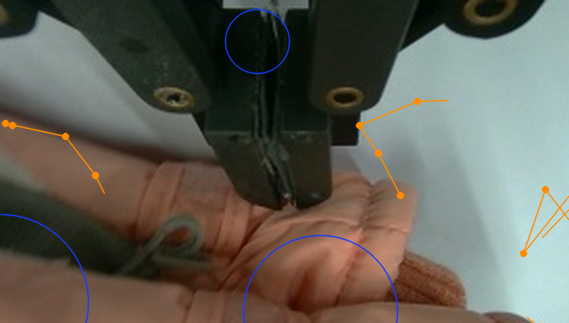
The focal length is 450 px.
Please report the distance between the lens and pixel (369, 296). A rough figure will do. Approximately 11 centimeters.
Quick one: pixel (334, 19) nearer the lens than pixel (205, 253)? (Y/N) Y.
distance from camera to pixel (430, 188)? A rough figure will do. Approximately 14 centimeters.
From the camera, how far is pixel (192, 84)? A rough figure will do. Approximately 7 centimeters.
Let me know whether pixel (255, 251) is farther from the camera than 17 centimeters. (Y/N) N.
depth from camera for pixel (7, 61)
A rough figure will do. Approximately 12 centimeters.
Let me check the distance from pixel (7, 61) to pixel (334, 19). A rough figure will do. Approximately 10 centimeters.
